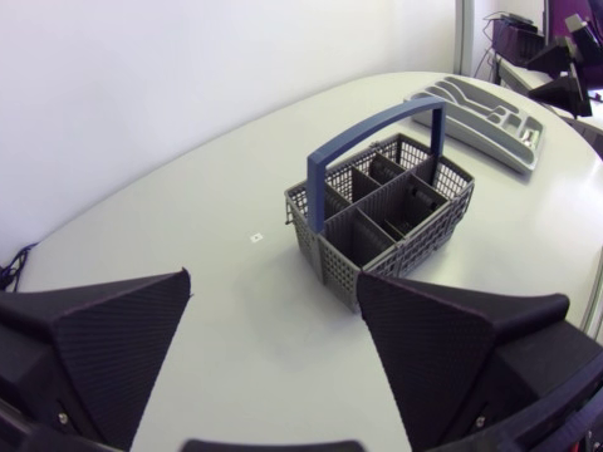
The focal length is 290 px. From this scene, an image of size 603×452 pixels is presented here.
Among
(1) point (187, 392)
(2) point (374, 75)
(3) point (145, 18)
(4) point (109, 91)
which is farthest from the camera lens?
(2) point (374, 75)

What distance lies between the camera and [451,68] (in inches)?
46.87

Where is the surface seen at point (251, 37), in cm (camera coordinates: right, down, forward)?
(-11.7, -48.1, 60.4)

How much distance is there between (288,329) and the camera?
0.359 meters

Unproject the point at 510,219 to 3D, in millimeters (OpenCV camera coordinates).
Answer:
(381, -4, 415)

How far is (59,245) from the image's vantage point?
0.518 meters

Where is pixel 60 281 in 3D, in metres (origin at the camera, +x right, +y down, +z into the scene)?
(-0.508, 0.134, 0.442)

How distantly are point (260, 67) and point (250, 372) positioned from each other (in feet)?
2.320

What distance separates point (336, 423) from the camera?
270 millimetres

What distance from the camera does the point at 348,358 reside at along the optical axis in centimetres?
32.3

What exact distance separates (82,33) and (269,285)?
0.634 m

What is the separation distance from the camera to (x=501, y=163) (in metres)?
0.508

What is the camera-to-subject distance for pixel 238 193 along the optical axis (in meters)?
0.551

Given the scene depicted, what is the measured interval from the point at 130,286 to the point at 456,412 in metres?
0.090

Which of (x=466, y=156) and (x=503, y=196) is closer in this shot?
(x=503, y=196)

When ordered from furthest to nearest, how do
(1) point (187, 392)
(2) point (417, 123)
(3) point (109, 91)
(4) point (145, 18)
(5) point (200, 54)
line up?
(2) point (417, 123) → (5) point (200, 54) → (3) point (109, 91) → (4) point (145, 18) → (1) point (187, 392)

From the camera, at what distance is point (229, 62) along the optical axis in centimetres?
61.4

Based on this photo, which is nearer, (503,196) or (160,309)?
(160,309)

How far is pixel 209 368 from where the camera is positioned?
1.082ft

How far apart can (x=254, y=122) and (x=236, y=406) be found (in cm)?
68.2

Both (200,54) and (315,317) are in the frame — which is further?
(200,54)

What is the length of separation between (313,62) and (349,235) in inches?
25.33
